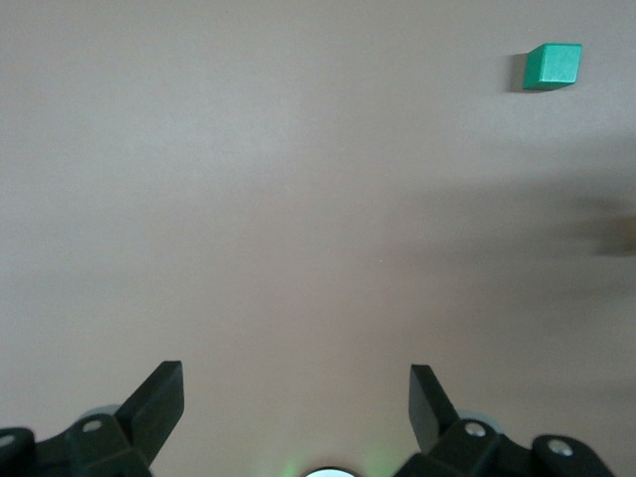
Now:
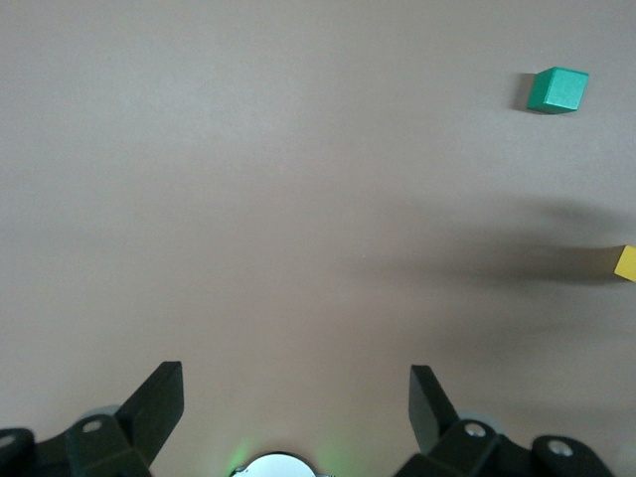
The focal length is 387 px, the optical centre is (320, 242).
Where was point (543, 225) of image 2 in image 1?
[559, 203]
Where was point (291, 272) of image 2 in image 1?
[312, 287]
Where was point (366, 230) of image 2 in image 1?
[379, 235]
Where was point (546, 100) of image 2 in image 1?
[541, 78]
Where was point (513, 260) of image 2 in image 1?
[534, 243]
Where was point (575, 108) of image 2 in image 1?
[574, 81]
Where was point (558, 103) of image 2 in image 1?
[555, 79]
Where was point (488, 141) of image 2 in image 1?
[489, 128]
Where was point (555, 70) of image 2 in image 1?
[545, 46]
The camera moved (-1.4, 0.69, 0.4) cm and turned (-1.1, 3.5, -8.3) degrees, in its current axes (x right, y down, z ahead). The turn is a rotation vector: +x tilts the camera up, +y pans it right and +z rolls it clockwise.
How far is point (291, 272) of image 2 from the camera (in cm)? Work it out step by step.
Same point in image 1: (312, 287)
Lens distortion: small
Without the rotation = (312, 287) rotated by (1.1, -3.5, 8.3) degrees = (283, 276)
Shift in x = 283 - 291 = -8 px, too small to triangulate
Depth ~ 64.0 cm
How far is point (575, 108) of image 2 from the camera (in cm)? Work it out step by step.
Same point in image 1: (574, 81)
Lens distortion: small
Without the rotation = (574, 81) rotated by (1.1, -3.5, 8.3) degrees = (563, 114)
Shift in x = 563 - 575 = -12 px
Pixels from centre = 563 - 320 = 243 px
Depth = (focal length * move right - pixels from centre * move ahead) / shift = (387 * (-1.4) - 243 * 0.4) / (-12) = (-541.8 - 97.2) / (-12) = -639 / (-12) = 53.2 cm
